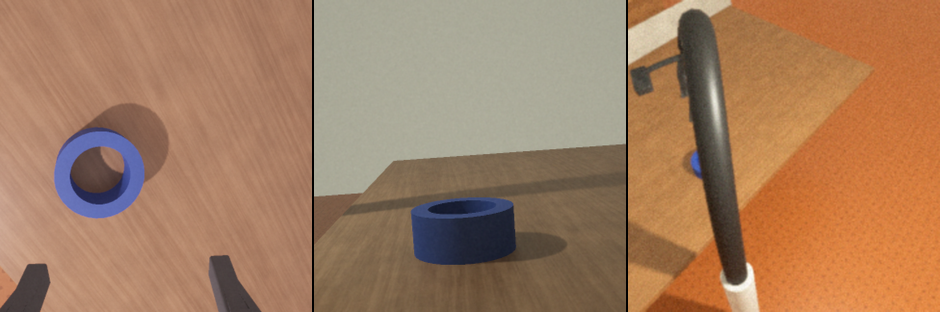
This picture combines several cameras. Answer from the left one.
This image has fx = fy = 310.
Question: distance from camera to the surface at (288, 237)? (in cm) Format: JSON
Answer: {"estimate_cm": 55}

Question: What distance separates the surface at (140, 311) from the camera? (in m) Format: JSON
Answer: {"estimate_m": 0.50}

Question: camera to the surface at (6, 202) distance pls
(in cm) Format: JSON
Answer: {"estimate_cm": 41}

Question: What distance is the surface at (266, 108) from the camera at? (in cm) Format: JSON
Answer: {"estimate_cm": 49}

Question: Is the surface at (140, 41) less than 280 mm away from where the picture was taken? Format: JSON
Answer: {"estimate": false}

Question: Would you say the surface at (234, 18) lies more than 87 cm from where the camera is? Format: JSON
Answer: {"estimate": false}

